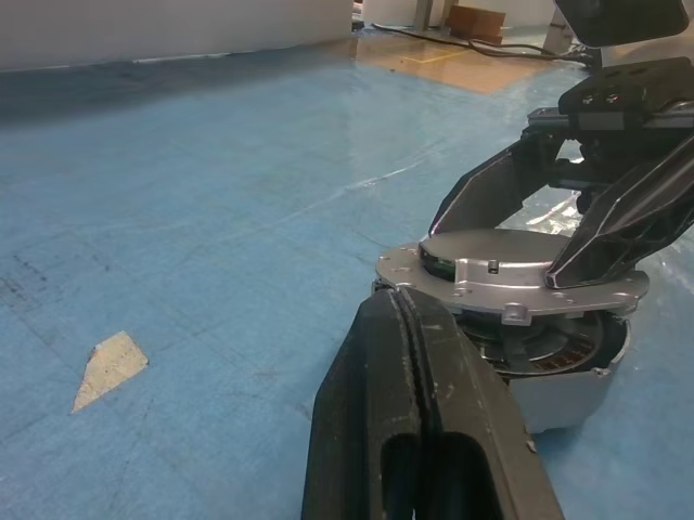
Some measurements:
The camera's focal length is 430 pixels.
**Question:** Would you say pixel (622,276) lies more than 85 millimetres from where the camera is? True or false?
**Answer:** True.

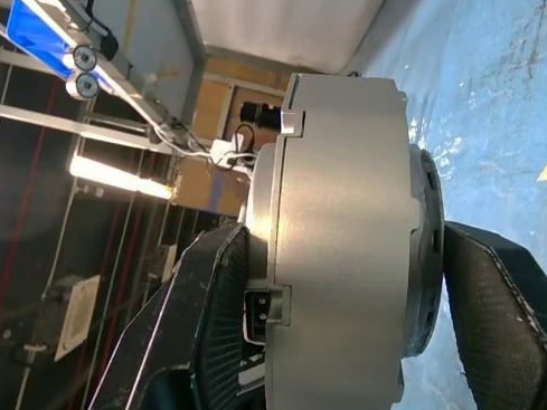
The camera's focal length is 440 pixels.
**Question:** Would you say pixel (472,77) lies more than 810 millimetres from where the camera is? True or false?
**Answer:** False.

